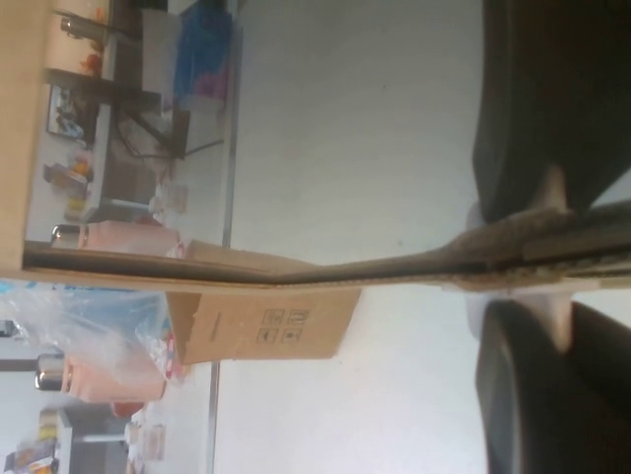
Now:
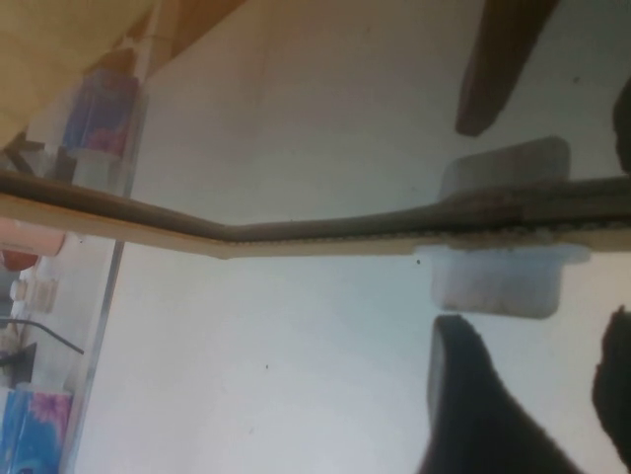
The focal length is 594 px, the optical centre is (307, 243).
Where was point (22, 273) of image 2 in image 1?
[133, 416]
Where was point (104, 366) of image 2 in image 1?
out of view
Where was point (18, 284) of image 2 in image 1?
[130, 428]
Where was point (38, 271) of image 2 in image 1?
[147, 413]
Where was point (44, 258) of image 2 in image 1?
[150, 402]
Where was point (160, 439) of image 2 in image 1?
out of view
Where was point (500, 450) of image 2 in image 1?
on the gripper
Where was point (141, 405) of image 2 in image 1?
out of view
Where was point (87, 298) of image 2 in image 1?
[192, 453]
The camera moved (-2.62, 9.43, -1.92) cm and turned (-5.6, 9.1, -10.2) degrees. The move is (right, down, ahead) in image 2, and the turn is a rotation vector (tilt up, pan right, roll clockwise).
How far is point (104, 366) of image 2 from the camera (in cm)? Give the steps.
In image 1: out of view, so can't triangulate
Estimated depth ≈ 76.1 cm
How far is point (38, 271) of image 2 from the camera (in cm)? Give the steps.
In image 1: (147, 413)
Lens distortion: small
Corrected for the turn = (147, 413) rotated by (5.6, -9.1, 10.2) degrees = (21, 320)
Disparity in y = 320 − 271 = 49 px
Pixels from centre = 320 − 243 = 77 px
Depth = (focal length × move down − pixels from centre × move ahead) / disparity = (594 × 9.43 − 77 × (-1.92)) / 49 = (5601.42 − (-147.84)) / 49 = 5749.26 / 49 = 117.3 cm
